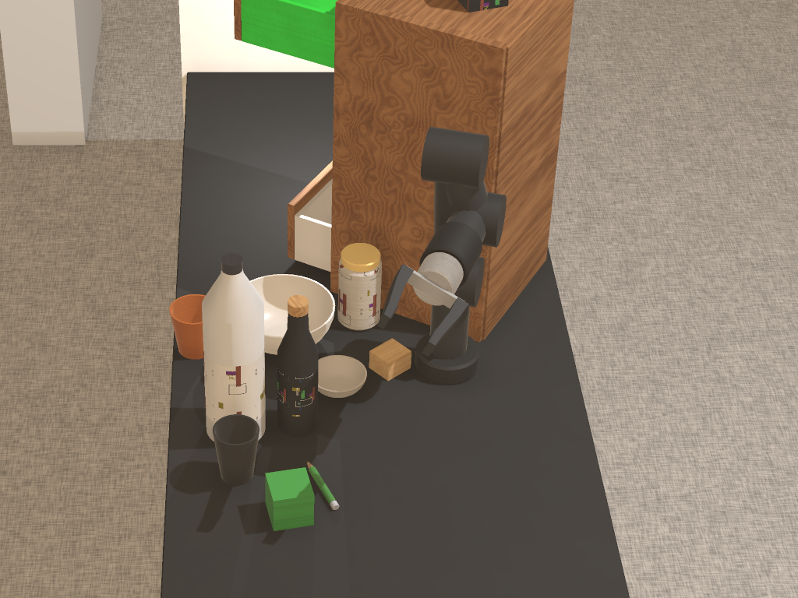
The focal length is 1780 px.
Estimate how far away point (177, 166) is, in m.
4.45
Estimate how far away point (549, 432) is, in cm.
268.4
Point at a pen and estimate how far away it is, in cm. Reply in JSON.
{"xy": [323, 487], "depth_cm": 255.5}
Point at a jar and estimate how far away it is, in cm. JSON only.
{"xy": [359, 286], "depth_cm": 280.3}
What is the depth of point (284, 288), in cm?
287.1
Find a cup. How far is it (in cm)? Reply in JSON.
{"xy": [236, 448], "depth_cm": 250.9}
